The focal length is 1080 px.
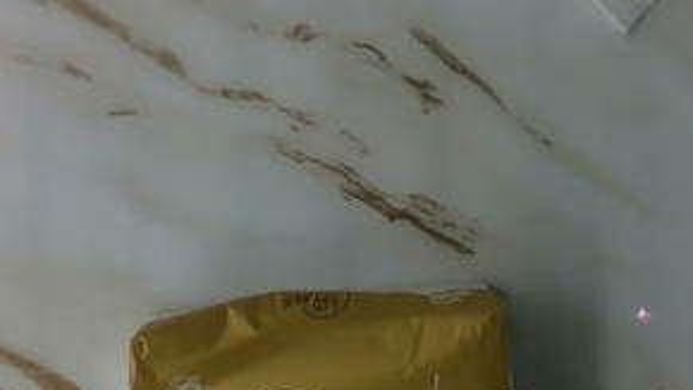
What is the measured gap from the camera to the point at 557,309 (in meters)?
0.405

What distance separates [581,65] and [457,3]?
0.171 ft

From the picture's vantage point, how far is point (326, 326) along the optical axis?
360 millimetres

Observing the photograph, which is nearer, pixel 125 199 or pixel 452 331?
pixel 452 331

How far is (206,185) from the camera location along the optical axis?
0.402 m

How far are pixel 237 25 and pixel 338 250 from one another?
0.092 meters

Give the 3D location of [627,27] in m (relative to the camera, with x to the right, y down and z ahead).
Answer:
(0.105, -0.062, 0.401)

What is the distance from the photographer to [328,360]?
0.354 m

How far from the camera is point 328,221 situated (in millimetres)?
403

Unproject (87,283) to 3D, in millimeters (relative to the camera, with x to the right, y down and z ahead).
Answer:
(-96, 33, 402)

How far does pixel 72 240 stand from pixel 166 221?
3.5cm

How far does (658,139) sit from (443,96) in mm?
82

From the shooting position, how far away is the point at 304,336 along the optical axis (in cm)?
35.9

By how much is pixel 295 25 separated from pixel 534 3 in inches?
3.53

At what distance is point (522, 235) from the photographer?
0.404 meters

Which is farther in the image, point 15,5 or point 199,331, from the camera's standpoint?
point 15,5

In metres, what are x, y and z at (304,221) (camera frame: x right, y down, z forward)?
(-0.016, 0.010, 0.403)

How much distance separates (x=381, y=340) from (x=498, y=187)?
8.3 cm

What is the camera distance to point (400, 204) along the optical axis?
0.403m

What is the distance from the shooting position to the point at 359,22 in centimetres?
40.1
